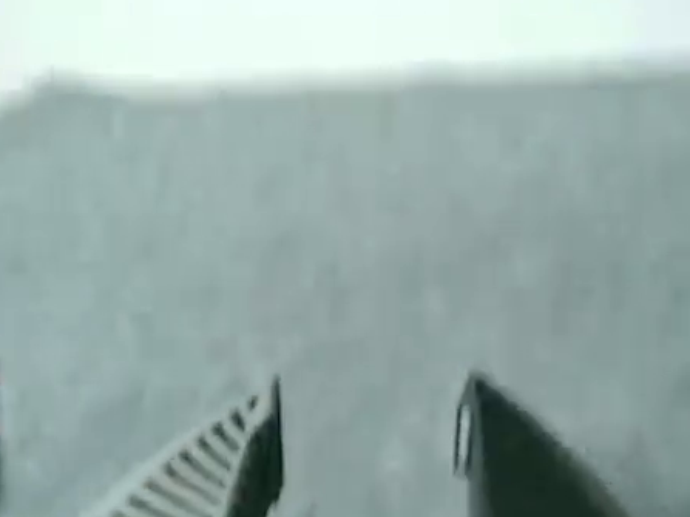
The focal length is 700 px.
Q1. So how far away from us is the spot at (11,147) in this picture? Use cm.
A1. Somewhere near 39 cm.

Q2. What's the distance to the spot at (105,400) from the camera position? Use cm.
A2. 29 cm.

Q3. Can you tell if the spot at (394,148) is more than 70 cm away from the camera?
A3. No

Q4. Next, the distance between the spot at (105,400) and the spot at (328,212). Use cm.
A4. They're about 13 cm apart.

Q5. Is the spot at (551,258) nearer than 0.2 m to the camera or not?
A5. No

